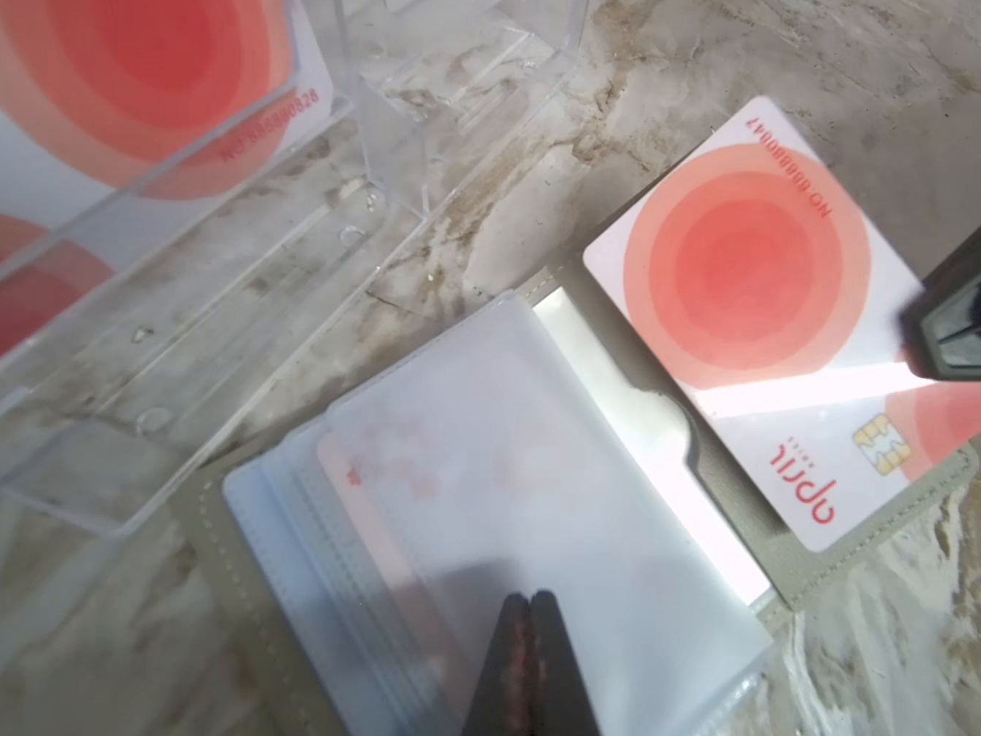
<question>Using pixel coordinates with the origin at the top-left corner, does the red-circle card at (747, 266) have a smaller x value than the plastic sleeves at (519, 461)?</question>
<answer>No.</answer>
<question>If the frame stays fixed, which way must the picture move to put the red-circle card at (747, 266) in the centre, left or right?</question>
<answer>Left.</answer>
